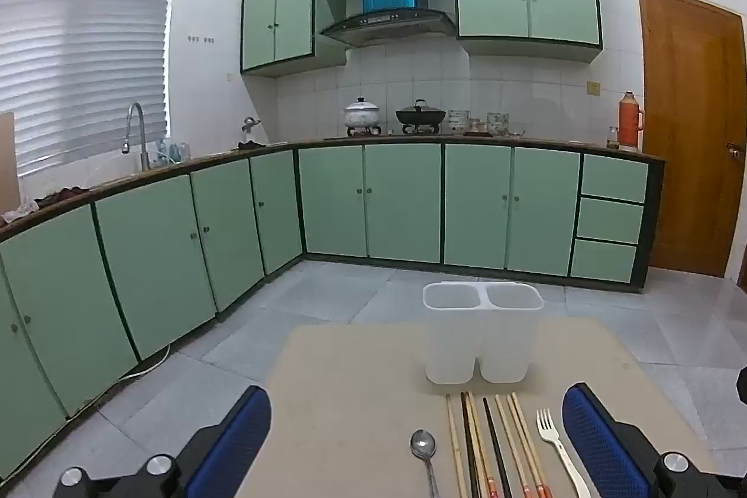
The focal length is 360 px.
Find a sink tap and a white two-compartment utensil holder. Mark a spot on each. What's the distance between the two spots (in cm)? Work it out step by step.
Sink tap: at (145, 162), depth ≈ 140.3 cm
White two-compartment utensil holder: at (487, 322), depth ≈ 43.6 cm
Offset across the image ≈ 162.0 cm
Depth offset = 140.3 - 43.6 = 96.7 cm
Straight-line distance = sqrt(offset across the image^2 + depth offset^2) = sqrt(162.0^2 + 96.7^2) = 188.7 cm
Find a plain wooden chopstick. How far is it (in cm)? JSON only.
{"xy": [453, 434], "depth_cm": 39.2}
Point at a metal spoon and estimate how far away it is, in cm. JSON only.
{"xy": [421, 442], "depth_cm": 38.0}
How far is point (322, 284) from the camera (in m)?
2.00
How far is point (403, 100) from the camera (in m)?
2.25
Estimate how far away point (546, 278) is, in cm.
194.0
